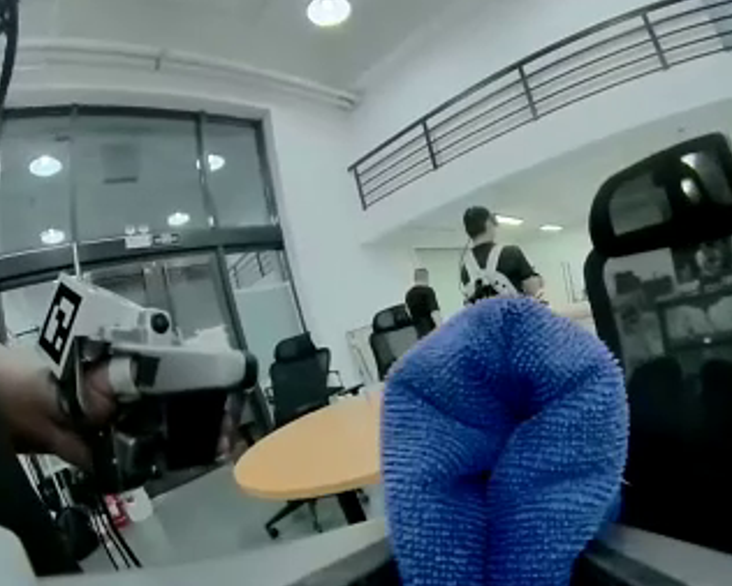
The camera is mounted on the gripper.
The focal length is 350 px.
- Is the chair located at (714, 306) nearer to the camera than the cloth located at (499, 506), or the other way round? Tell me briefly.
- The cloth, I think.
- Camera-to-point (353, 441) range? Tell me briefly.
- Somewhere near 984 millimeters.
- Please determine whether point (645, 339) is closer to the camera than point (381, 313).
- Yes
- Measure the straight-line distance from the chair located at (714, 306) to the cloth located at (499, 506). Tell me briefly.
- Estimated: 626 millimeters.
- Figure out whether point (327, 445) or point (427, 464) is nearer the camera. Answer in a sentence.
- Point (427, 464) is nearer the lens.
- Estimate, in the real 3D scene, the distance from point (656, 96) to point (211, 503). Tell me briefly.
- Straight line: 5661 millimeters.
